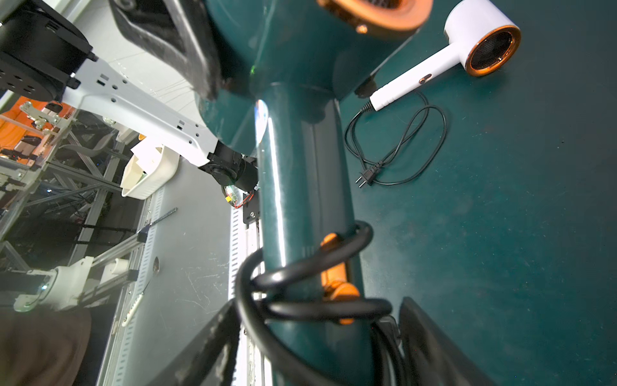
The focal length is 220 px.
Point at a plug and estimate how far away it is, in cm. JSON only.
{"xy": [369, 174], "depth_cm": 40.4}
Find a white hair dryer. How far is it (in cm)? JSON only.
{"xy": [483, 35], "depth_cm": 33.9}
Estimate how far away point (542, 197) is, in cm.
28.4
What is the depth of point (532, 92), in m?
0.34
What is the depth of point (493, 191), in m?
0.31
